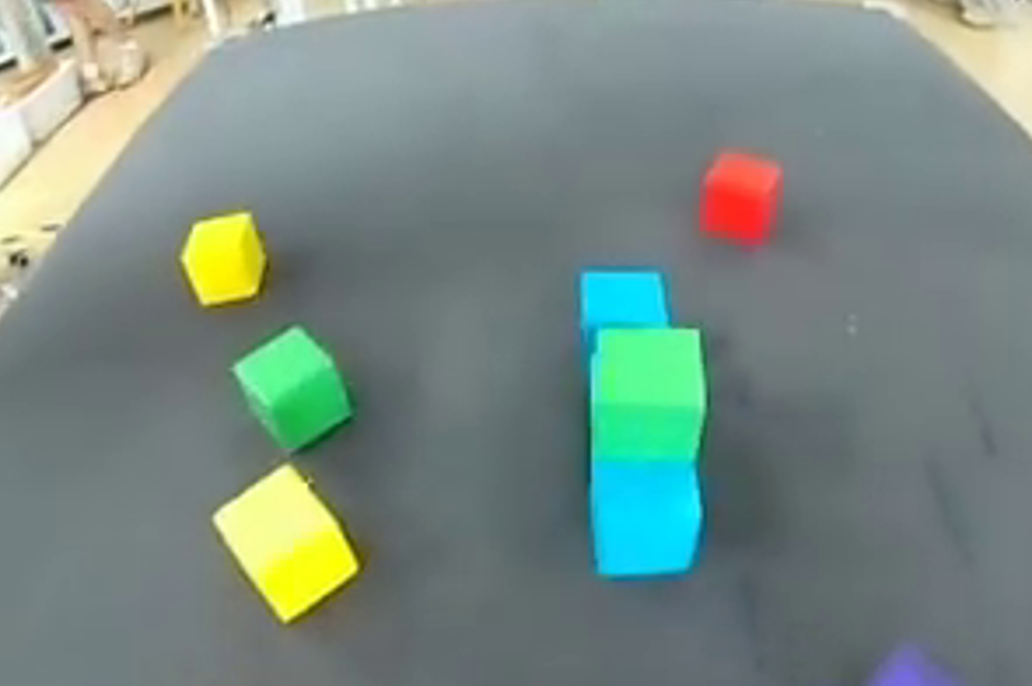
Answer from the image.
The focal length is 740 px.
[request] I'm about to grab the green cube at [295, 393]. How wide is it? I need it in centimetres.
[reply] Roughly 3.4 cm
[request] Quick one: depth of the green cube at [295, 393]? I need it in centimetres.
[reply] Roughly 25.4 cm
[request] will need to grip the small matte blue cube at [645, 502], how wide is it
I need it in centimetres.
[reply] Roughly 3.2 cm
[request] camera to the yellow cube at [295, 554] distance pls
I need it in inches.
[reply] Roughly 8.3 in
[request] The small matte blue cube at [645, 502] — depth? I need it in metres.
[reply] Roughly 0.212 m
